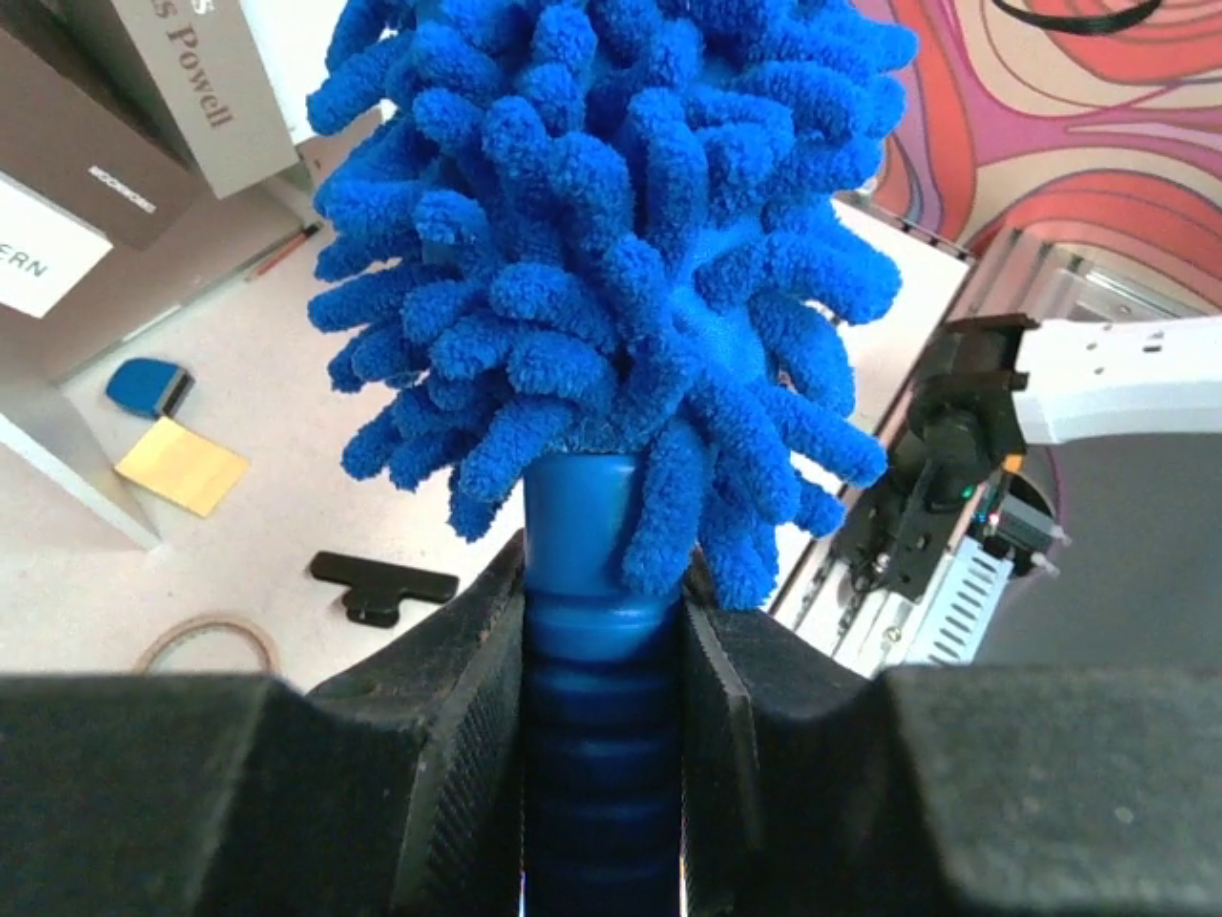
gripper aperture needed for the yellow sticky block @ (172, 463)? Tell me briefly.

roughly 50 mm

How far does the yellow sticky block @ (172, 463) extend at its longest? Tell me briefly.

Probably 75 mm.

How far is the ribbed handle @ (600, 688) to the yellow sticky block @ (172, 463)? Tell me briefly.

Estimated: 539 mm.

